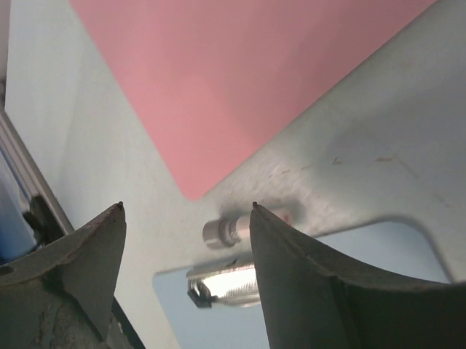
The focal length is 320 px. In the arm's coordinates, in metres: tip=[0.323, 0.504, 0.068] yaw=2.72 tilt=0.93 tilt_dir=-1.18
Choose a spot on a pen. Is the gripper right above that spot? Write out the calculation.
Pen: pixel (229, 229)
Going straight down, the gripper lands at: (245, 185)
Error right in the image ≈ -0.002 m
Error up in the image ≈ -0.025 m
Image right, in the arm's axes = (cos(yaw), sin(yaw)) = (cos(2.72), sin(2.72)) = (-0.912, 0.409)
Image up, in the arm's axes = (-sin(yaw), cos(yaw)) = (-0.409, -0.912)
Move = error right * image right + error up * image up = -0.002 * (-0.912, 0.409) + (-0.025) * (-0.409, -0.912) = (0.012, 0.022) m
New position = tip + move = (0.323, 0.504) + (0.012, 0.022) = (0.335, 0.526) m
Length of the move = sqrt(0.012^2 + 0.022^2) = 0.025 m
Lined up (within 0.02 m)? 0.025 >= 0.02, so no
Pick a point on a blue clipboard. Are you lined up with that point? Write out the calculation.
Blue clipboard: pixel (382, 251)
Going straight down, the gripper lands at: (245, 185)
Error right in the image ≈ 0.074 m
Error up in the image ≈ -0.013 m
Image right, in the arm's axes = (cos(yaw), sin(yaw)) = (cos(2.72), sin(2.72)) = (-0.912, 0.409)
Image up, in the arm's axes = (-sin(yaw), cos(yaw)) = (-0.409, -0.912)
Move = error right * image right + error up * image up = 0.074 * (-0.912, 0.409) + (-0.013) * (-0.409, -0.912) = (-0.062, 0.042) m
New position = tip + move = (0.323, 0.504) + (-0.062, 0.042) = (0.261, 0.546) m
Length of the move = sqrt((-0.062)^2 + 0.042^2) = 0.075 m
Lined up (within 0.02 m)? 0.075 >= 0.02, so no
